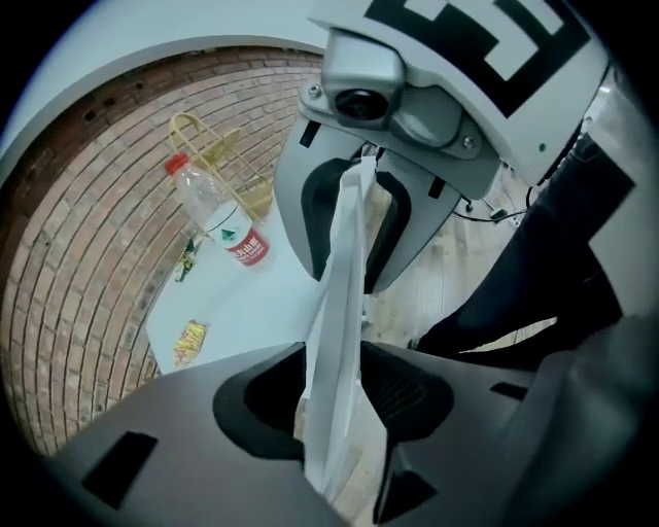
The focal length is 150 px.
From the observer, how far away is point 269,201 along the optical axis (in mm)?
349

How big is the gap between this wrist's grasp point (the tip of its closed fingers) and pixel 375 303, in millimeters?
858

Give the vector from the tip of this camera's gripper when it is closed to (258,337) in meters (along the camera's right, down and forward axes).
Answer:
(-0.117, 0.053, 0.101)

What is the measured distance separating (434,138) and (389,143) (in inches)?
0.98

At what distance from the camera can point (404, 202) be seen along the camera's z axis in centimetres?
9.8

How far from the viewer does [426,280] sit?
0.889m

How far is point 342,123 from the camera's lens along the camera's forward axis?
7.1 centimetres

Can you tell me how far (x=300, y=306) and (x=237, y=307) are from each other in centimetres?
12.9

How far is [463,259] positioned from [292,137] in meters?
1.221

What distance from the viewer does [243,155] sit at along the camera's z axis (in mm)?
576

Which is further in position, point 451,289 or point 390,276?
point 451,289

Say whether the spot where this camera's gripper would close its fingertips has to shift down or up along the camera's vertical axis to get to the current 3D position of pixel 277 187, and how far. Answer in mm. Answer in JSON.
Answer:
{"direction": "up", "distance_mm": 112}

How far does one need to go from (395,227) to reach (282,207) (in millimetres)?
85

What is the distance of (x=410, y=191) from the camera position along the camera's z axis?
0.089 meters

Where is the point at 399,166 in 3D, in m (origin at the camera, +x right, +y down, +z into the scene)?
(0.042, -0.062, 0.082)

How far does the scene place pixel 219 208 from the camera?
169 millimetres

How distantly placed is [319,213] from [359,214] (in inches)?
1.54

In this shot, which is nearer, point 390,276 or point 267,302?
point 390,276

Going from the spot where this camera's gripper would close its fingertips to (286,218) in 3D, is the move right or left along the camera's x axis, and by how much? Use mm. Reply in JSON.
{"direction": "left", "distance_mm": 42}

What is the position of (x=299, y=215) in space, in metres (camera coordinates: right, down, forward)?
(-0.024, -0.038, 0.110)

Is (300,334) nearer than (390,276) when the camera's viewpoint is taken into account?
No

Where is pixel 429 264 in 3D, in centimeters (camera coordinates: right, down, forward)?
(65.6, -1.7, 93.7)

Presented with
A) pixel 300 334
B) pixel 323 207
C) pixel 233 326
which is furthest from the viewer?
pixel 233 326

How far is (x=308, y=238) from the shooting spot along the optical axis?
0.119 m

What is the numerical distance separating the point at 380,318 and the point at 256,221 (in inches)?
31.44

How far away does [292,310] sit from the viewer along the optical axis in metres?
0.222

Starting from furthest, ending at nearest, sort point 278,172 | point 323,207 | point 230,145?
point 230,145, point 323,207, point 278,172
